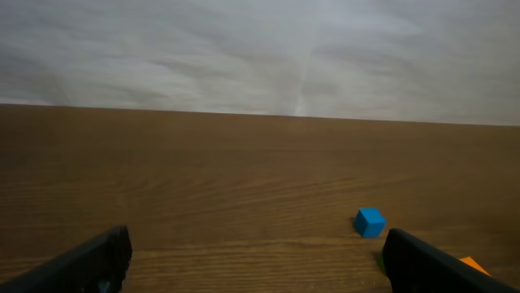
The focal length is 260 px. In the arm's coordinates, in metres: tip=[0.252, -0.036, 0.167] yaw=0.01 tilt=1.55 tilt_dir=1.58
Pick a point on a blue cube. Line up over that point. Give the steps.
Blue cube: at (370, 221)
Going straight down, the gripper lands: below the image
Error right in the image ~ 0.157 m
Error up in the image ~ 0.193 m
Image right, in the arm's axes = (cos(yaw), sin(yaw)) = (cos(0.01), sin(0.01)) = (1.000, 0.010)
Image up, in the arm's axes = (-sin(yaw), cos(yaw)) = (-0.010, 1.000)
Move = error right * image right + error up * image up = 0.157 * (1.000, 0.010) + 0.193 * (-0.010, 1.000) = (0.155, 0.195) m
Target = tip + move = (0.252, -0.036) + (0.155, 0.195) = (0.407, 0.159) m
Distance to move = sqrt(0.155**2 + 0.195**2) = 0.249 m
Already lined up (within 0.02 m)? 0.249 >= 0.02, so no
